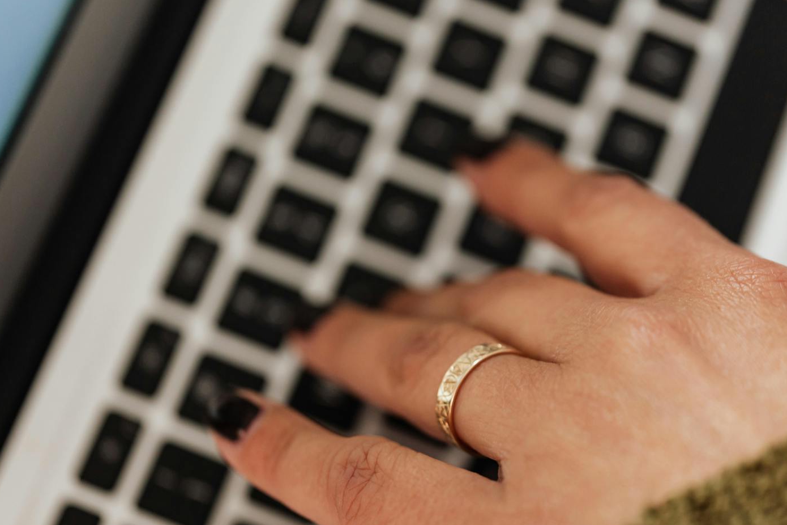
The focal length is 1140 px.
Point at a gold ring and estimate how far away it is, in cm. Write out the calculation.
Pixel: (457, 382)
Endpoints: (443, 428), (483, 343)
Apparent size = sqrt((483 - 443)**2 + (428 - 343)**2) = 94 px
Actual size ~ 1.8 cm
Depth = focal length * actual size / apparent size = 1140 * 1.8 / 94 = 21.8 cm
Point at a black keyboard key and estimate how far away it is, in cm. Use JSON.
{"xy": [750, 113], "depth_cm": 24.7}
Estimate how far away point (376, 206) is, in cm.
24.3
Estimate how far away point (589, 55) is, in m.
0.246
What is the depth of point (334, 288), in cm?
24.3
